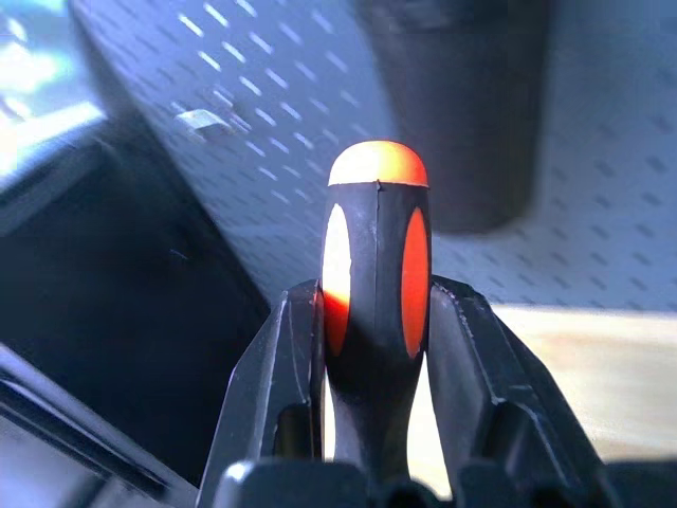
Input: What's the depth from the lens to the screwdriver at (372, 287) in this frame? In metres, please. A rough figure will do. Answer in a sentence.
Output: From the lens, the screwdriver at (372, 287) is about 0.08 metres away.
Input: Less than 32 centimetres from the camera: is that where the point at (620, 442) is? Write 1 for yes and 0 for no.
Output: 1
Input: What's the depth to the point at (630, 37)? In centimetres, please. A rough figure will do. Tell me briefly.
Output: The point at (630, 37) is at a depth of 19 centimetres.
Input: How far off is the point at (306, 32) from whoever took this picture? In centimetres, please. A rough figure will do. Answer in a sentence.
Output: From where the picture was taken, the point at (306, 32) is about 25 centimetres away.
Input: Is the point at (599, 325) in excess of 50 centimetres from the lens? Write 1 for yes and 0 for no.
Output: 0
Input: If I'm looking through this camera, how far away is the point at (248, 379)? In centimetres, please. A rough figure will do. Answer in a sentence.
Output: Relative to the camera, the point at (248, 379) sits at a depth of 7 centimetres.
